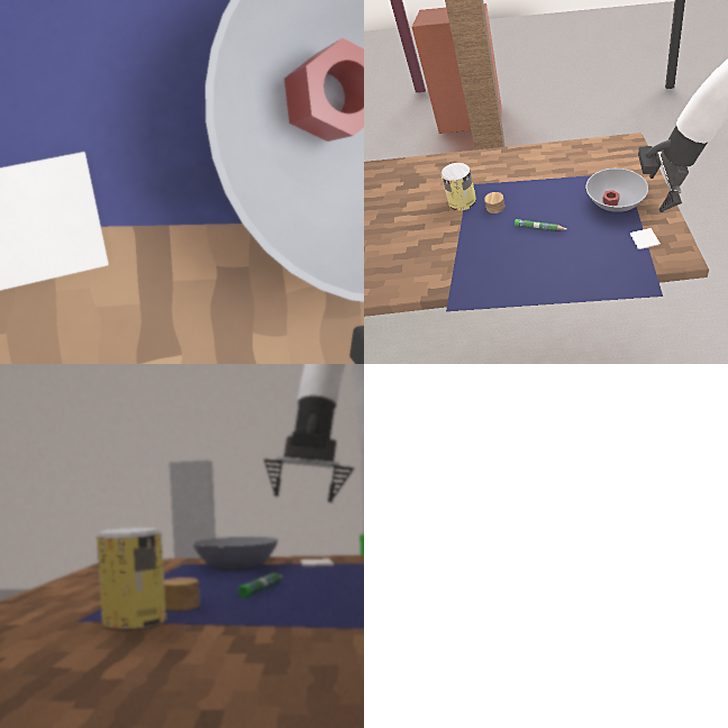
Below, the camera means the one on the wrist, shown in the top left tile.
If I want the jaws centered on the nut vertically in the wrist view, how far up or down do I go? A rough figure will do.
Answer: up: 5 cm
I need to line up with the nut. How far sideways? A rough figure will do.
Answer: right: 11 cm
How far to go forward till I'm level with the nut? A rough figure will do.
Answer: 14 cm
